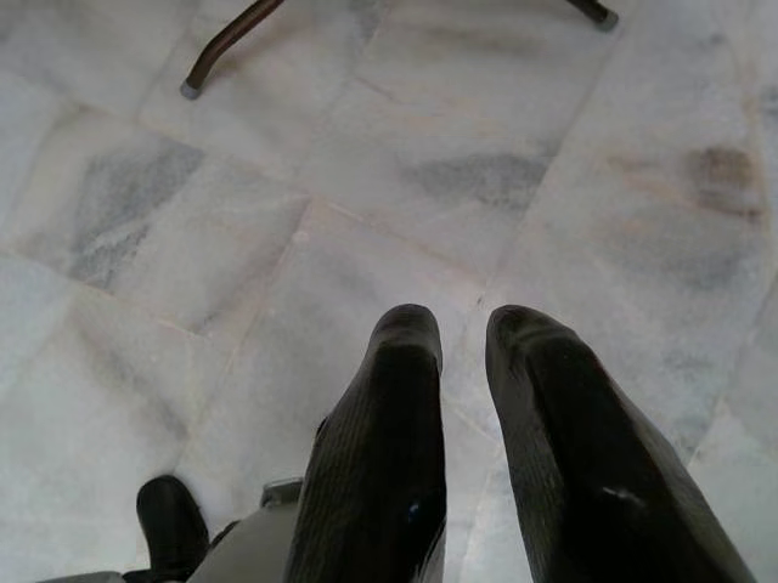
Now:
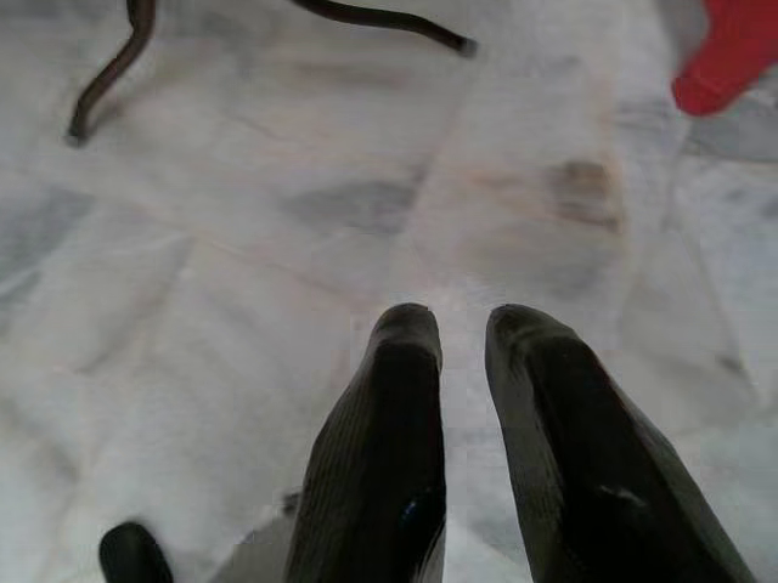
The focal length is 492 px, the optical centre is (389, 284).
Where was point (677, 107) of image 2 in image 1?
out of view
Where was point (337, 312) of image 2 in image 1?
[461, 287]
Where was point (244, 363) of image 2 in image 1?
[362, 332]
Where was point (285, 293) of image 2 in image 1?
[406, 263]
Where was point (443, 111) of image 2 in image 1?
[574, 86]
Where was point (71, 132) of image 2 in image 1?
[188, 86]
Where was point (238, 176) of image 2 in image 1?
[356, 140]
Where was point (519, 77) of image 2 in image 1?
[658, 55]
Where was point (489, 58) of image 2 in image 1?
[628, 33]
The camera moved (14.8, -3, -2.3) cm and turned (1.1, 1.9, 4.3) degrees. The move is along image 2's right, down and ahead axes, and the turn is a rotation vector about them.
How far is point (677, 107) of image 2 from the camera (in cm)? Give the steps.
Same point in image 1: out of view, so can't triangulate
Depth: about 75.8 cm
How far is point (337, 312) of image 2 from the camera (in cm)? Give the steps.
Same point in image 1: (461, 287)
Lens distortion: small
Without the rotation = (461, 287) rotated by (-1.1, -1.9, -4.3) degrees = (445, 292)
Shift in x = 445 - 337 = 108 px
Pixels from centre = 445 - 389 = 56 px
Depth = (focal length * move right - pixels from centre * move ahead) / shift = (492 * 14.8 - 56 * (-2.3)) / 108 = (7281.6 - (-128.8)) / 108 = 7410.4 / 108 = 68.6 cm
